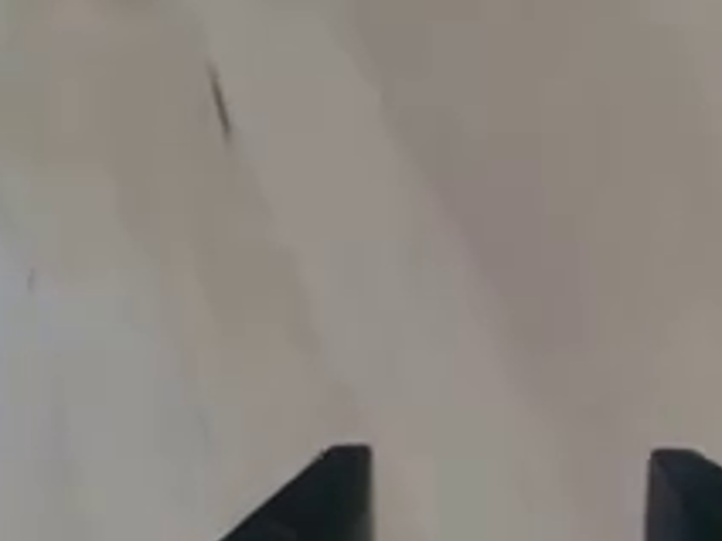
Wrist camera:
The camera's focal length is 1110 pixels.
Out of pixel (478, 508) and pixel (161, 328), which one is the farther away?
Pixel (161, 328)
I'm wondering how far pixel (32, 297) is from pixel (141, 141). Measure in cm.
6.4 cm
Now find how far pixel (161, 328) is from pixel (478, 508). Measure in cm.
12.1 cm
